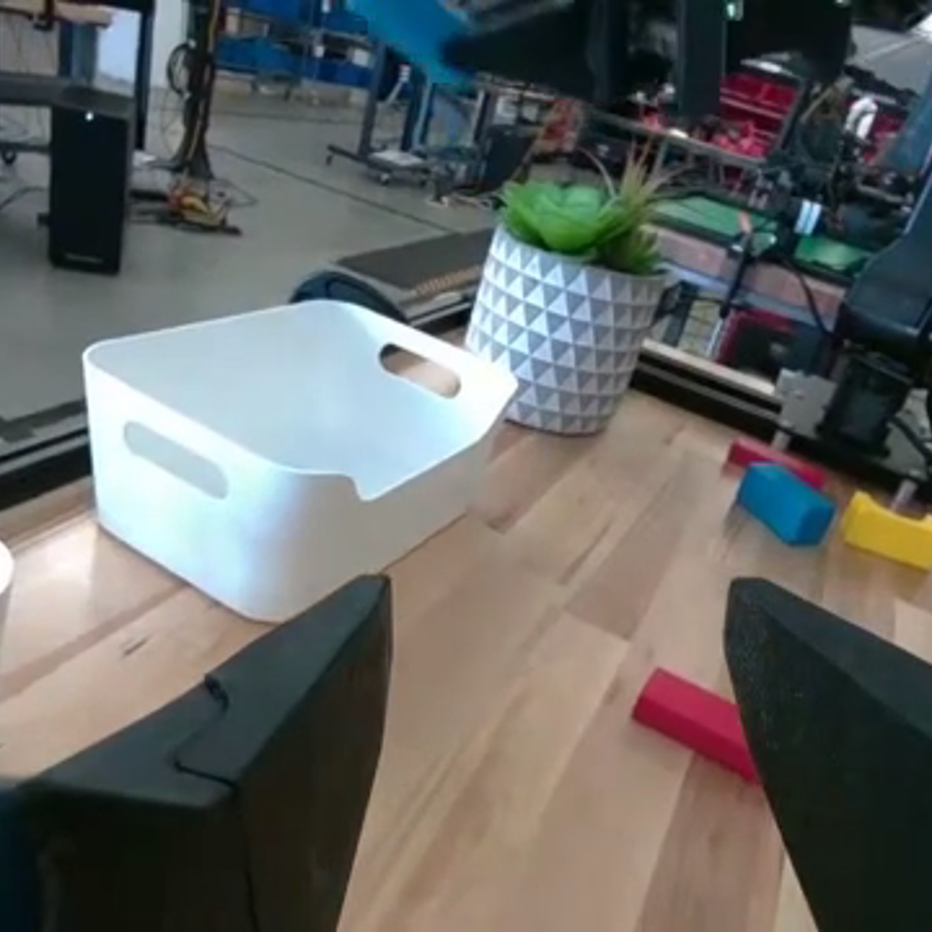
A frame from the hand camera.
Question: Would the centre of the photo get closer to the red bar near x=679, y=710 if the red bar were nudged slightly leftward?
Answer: yes

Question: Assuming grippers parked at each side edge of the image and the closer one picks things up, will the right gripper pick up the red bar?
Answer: yes

